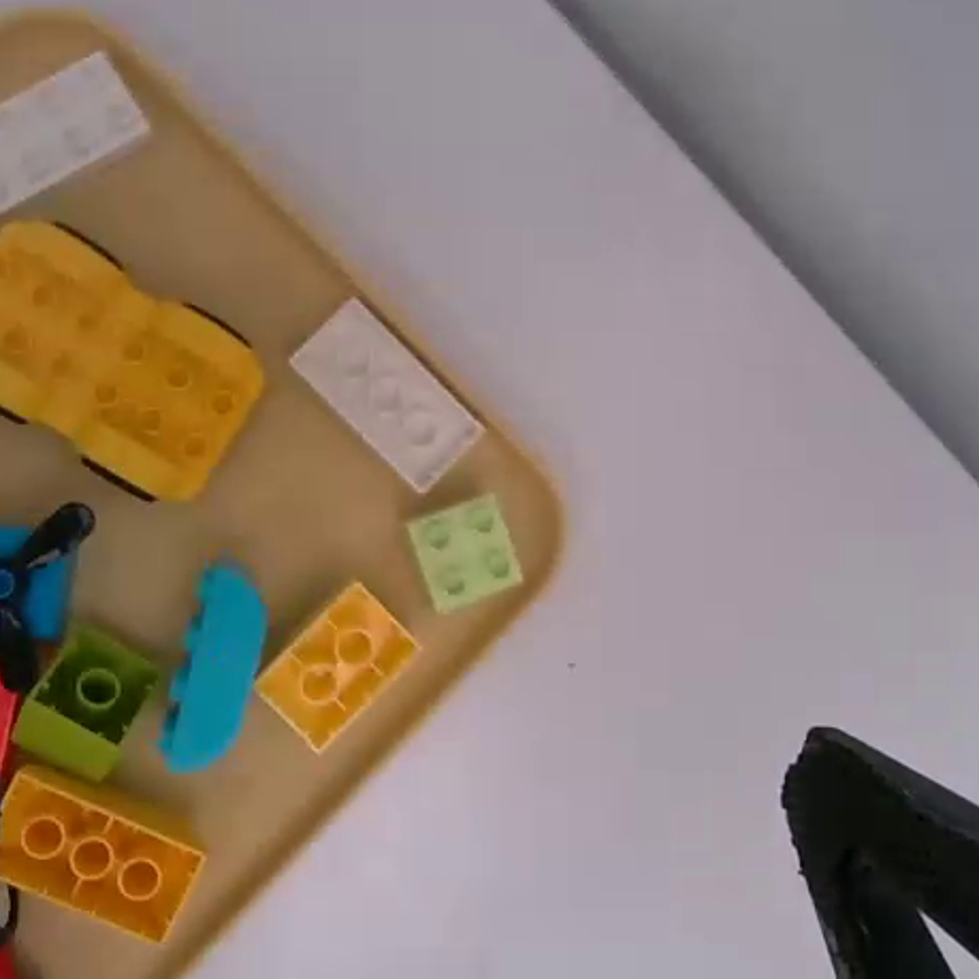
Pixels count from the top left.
[request] Would the fingertips go beyond being level with the tan shallow tray near (301, 478) if the gripper moved 48cm the way it points?
A: Yes
B: No
[reply] A
[request] As pictured, is the tan shallow tray near (301, 478) to the left or the right of the gripper fingers?
A: right
B: left
[reply] B
